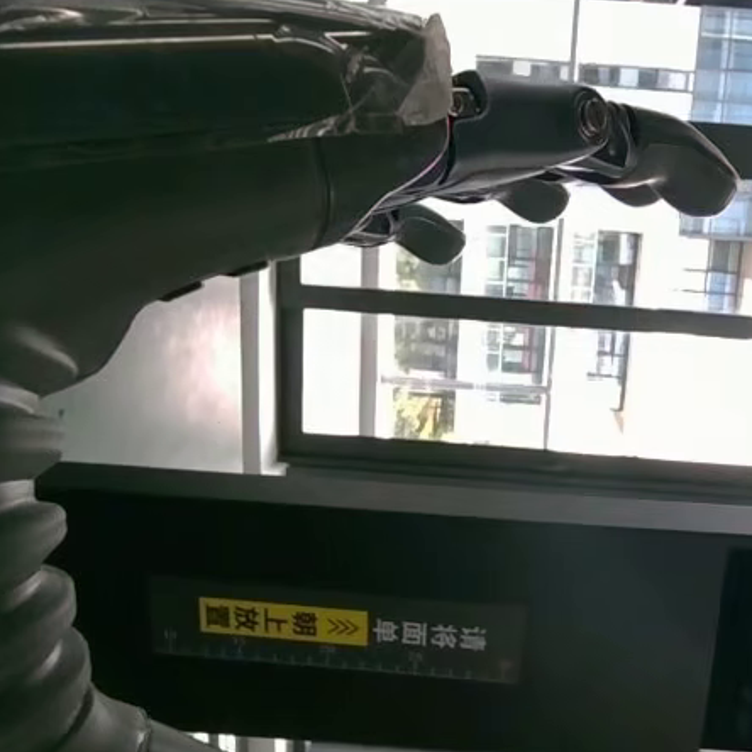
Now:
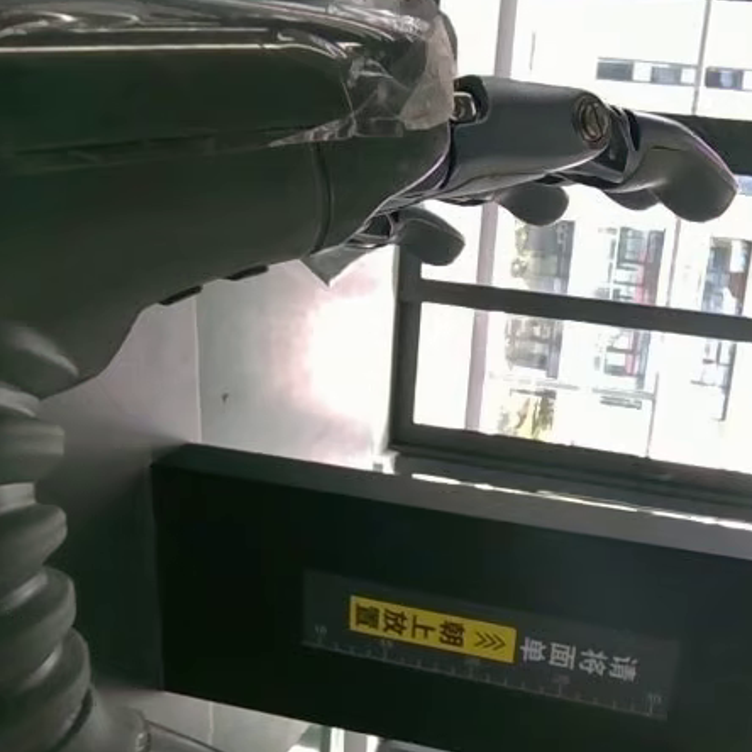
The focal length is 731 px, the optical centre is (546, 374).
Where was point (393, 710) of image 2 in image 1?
[253, 707]
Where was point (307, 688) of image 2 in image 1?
[162, 695]
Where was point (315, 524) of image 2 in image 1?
[157, 528]
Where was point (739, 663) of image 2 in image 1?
[580, 622]
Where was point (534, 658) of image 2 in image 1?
[387, 638]
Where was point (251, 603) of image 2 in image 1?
[96, 615]
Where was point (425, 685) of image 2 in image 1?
[283, 677]
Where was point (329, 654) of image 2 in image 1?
[183, 659]
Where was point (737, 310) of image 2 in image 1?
[628, 301]
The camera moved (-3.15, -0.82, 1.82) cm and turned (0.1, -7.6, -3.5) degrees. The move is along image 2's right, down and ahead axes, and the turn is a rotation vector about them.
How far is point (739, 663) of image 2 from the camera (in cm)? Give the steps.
Same point in image 1: (580, 622)
Lens distortion: small
With the camera's turn undone = (580, 622) rotated by (-0.1, 7.6, 3.5) degrees = (663, 631)
Disparity in x = 663 - 739 = -76 px
Pixels from centre = 663 - 546 = 117 px
Depth = (focal length * move right - pixels from centre * move ahead) / disparity = (731 * (-3.15) - 117 * 1.82) / (-76) = (-2302.65 - 212.94) / (-76) = -2515.59 / (-76) = 33.1 cm
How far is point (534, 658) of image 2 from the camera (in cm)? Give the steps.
Same point in image 1: (387, 638)
Lens distortion: small
With the camera's turn undone = (387, 638) rotated by (-0.1, 7.6, 3.5) degrees = (471, 627)
Disparity in x = 471 - 534 = -63 px
Pixels from centre = 471 - 546 = -75 px
Depth = (focal length * move right - pixels from centre * move ahead) / disparity = (731 * (-3.15) - (-75) * 1.82) / (-63) = (-2302.65 - (-136.5)) / (-63) = -2166.15 / (-63) = 34.4 cm
